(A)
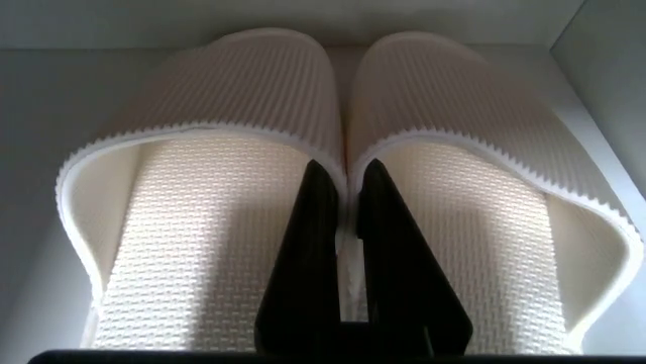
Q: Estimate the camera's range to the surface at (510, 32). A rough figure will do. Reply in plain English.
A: Around 22 cm.
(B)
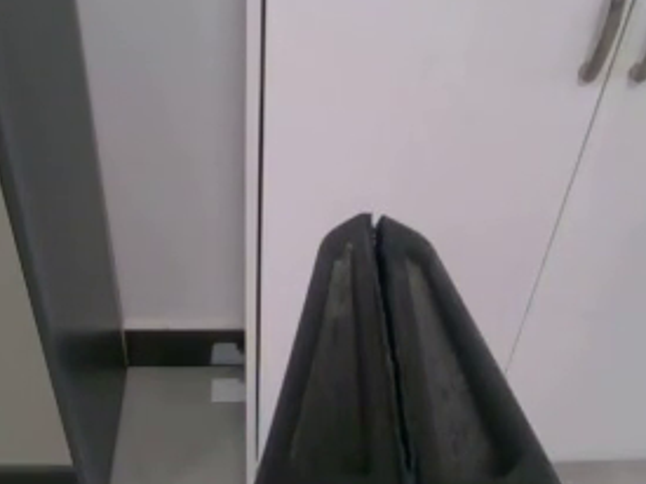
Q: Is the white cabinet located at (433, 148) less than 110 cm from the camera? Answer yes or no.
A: yes
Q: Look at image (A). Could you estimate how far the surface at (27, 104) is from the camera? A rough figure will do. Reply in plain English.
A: 19 cm.
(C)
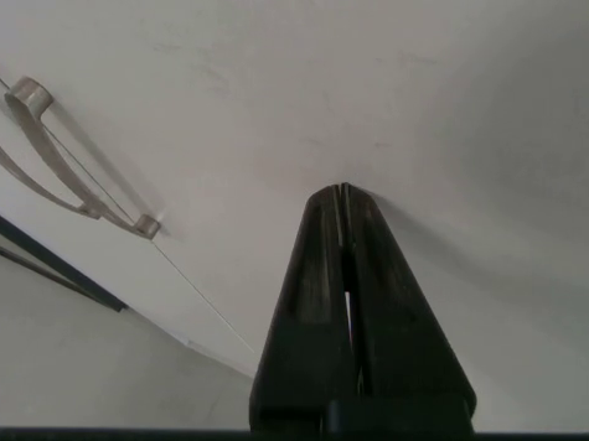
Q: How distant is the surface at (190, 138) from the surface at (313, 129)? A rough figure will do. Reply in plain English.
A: About 7 cm, straight-line.
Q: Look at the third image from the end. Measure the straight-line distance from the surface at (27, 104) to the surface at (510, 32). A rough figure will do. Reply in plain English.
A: They're about 30 cm apart.
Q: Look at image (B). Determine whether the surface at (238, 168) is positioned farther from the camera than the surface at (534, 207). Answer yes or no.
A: yes
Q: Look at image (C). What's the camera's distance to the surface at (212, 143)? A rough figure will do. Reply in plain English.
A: Around 17 cm.
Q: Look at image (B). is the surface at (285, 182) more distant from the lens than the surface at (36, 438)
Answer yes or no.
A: no
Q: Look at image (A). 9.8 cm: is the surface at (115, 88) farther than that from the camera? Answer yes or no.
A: yes
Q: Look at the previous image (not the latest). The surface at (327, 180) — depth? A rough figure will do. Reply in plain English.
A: The surface at (327, 180) sits about 57 cm away.
